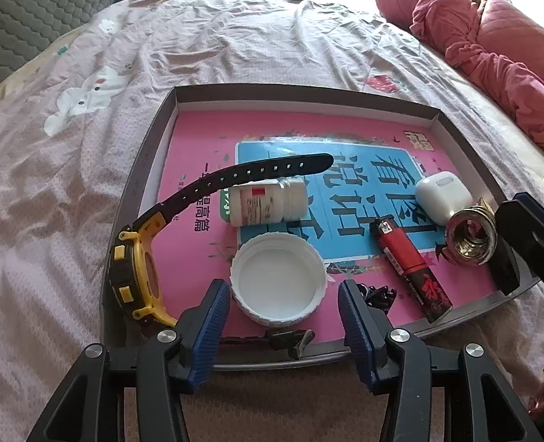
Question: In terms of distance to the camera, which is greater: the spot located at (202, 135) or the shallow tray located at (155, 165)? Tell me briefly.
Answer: The spot located at (202, 135) sits farther back.

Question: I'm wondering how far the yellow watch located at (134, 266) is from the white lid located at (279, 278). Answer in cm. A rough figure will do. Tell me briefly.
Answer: Somewhere around 7 cm.

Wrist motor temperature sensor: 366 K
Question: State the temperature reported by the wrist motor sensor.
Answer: The wrist motor sensor reports 366 K.

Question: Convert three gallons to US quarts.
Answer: 12 quarts

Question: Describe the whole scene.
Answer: A dark-rimmed container with a pink and blue printed bottom sits on a rumpled, pale patterned cloth. It holds an assortment of small things, including white items, a red and black object and a curved black and yellow piece. Dark gripper fingers reach in from the edges of the view, and some red fabric is bunched up in the background.

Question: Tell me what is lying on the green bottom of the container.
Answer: The bottom is pink and blue, not green.

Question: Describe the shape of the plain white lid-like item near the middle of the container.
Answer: It is round, like a flat disc.

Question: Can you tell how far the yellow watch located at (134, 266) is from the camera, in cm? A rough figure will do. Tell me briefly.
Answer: Estimated at 10 cm.

